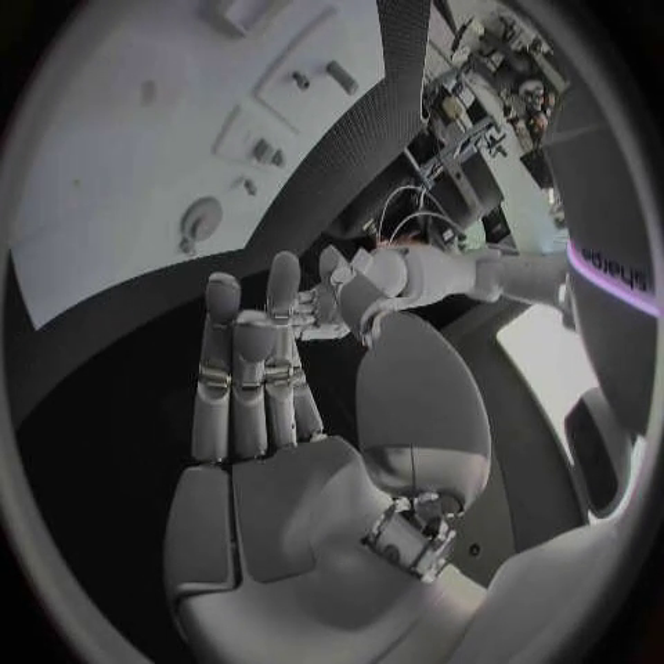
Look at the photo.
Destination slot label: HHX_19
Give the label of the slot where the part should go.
The part should go in the slot labelled HHX_19.

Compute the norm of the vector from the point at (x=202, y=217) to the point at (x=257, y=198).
0.115 meters.

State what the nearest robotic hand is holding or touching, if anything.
The nearest hand doesn't clearly hold any object, though its fingertips are close to the other robotic hand.

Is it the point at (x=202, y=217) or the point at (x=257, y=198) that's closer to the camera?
The point at (x=202, y=217).

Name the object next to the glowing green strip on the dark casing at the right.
The strip is purple, not green; lettering is beside it.

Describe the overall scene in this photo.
A grey robotic hand with jointed fingers fills the foreground, seen through a round fisheye view. A second robotic hand and arm reach in from the right, near a dark casing with a glowing purple strip. A pale surface with a few small grey parts is at the upper left, and there is a cluttered area with cables and equipment at the upper right.

